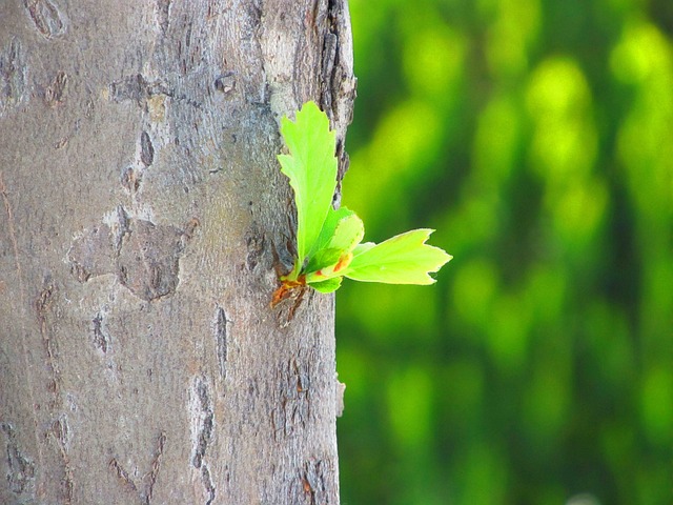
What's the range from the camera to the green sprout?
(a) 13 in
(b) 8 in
a
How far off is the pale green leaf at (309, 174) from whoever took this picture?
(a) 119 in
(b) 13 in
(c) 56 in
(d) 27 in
b
